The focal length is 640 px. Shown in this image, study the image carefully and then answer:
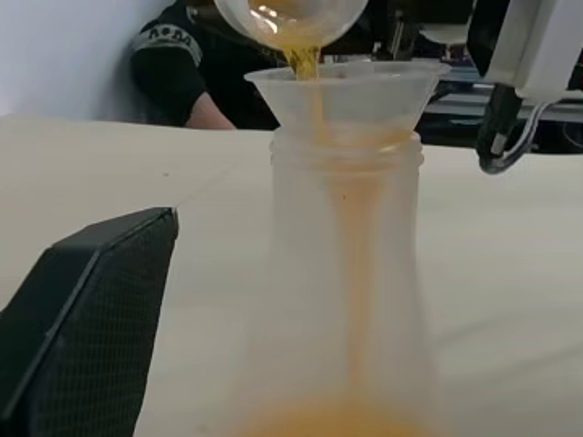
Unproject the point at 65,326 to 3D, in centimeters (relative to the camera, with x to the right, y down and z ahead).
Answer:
(-2.3, 1.1, 6.7)

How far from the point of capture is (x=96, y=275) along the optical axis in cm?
7.4

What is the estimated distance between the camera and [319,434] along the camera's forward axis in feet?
0.84

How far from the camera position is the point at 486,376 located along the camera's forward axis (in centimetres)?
30.0

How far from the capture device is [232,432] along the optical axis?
10.07 inches

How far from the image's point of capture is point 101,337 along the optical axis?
2.87 inches

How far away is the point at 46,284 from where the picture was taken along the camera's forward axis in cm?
7.3

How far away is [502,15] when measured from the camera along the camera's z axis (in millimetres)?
182

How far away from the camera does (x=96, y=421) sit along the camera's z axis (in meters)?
0.07

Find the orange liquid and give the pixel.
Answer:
(302, 60)

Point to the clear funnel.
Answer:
(345, 94)
